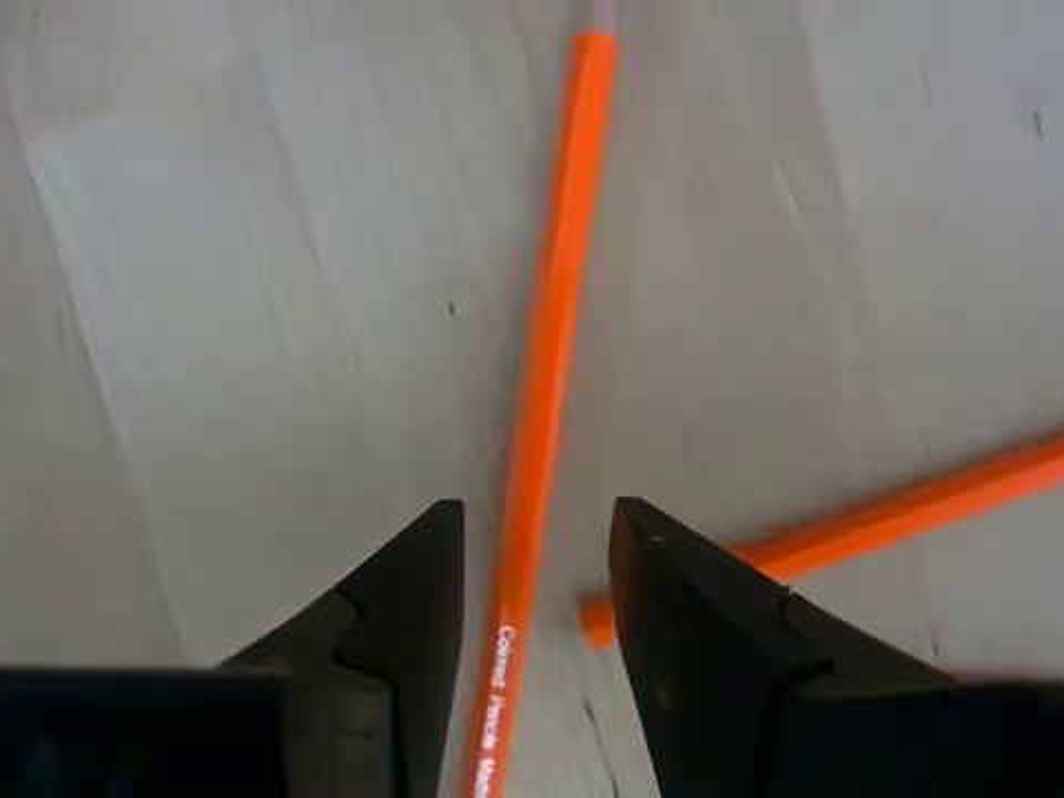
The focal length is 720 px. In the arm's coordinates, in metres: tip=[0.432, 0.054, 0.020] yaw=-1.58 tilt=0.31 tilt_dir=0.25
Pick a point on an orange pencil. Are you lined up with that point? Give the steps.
Orange pencil: at (541, 422)
Going straight down, the gripper lands at: (542, 507)
Offset right in the image ≈ 0.000 m
Offset up in the image ≈ 0.015 m
Image right, in the arm's axes = (cos(yaw), sin(yaw)) = (cos(-1.58), sin(-1.58)) = (-0.009, -1.000)
Image up, in the arm's axes = (-sin(yaw), cos(yaw)) = (1.000, -0.009)
Move = offset right × image right + offset up × image up = 0.000 × (-0.009, -1.000) + 0.015 × (1.000, -0.009) = (0.015, 0.000) m
Goal = tip + move = (0.432, 0.054) + (0.015, 0.000) = (0.447, 0.054) m
Length of the move = √(0.015² + 0.000²) = 0.015 m
Lined up (within 0.02 m)? 0.015 < 0.02, so yes
